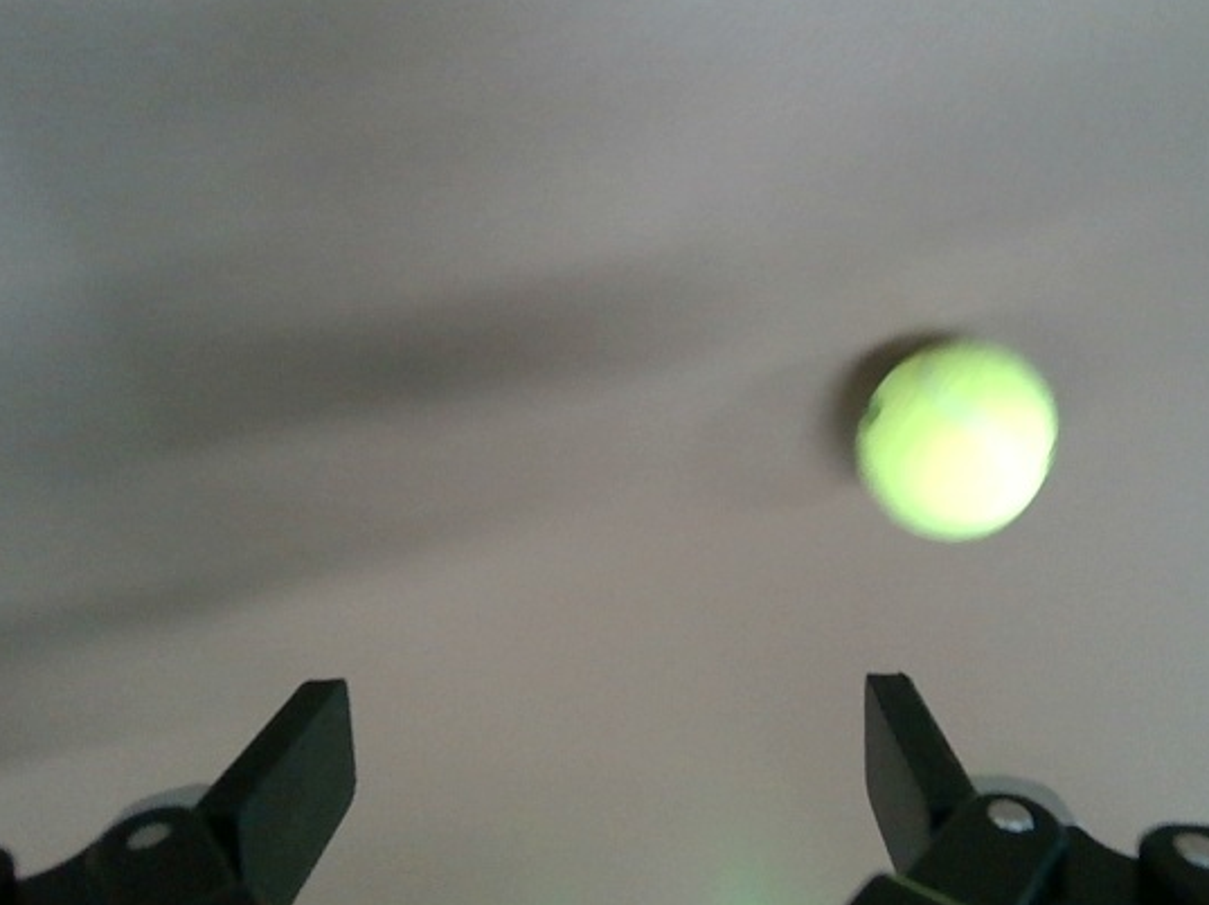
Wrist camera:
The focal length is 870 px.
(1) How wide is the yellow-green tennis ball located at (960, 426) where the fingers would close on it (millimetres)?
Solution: The width of the yellow-green tennis ball located at (960, 426) is 64 millimetres.
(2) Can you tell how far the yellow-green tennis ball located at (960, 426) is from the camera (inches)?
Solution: The camera sees the yellow-green tennis ball located at (960, 426) at a depth of 11.5 inches.
